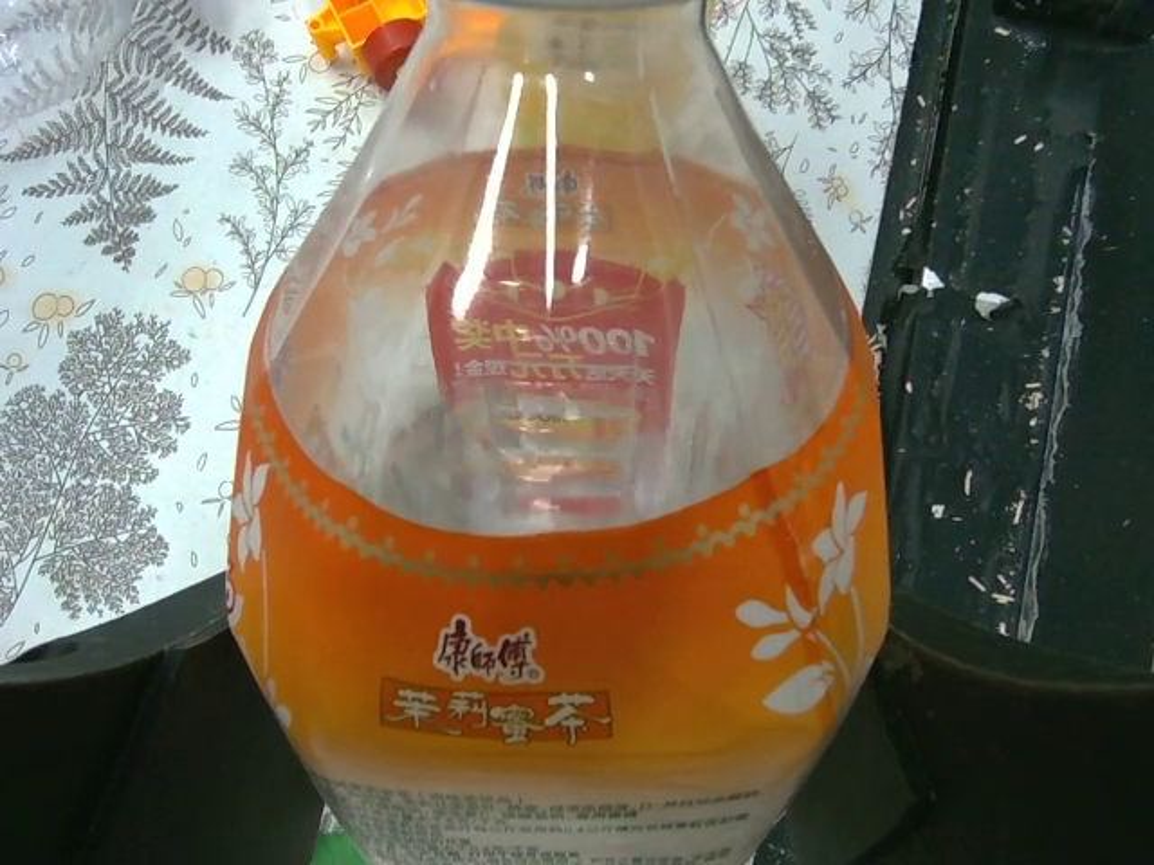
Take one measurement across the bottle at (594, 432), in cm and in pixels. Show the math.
True size ≈ 6.6 cm
Edge pixels: (242, 432), (877, 432)
Size in pixels = 877 − 242 = 635 px
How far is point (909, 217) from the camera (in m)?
0.302
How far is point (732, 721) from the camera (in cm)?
6.6
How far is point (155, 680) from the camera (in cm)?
6.5
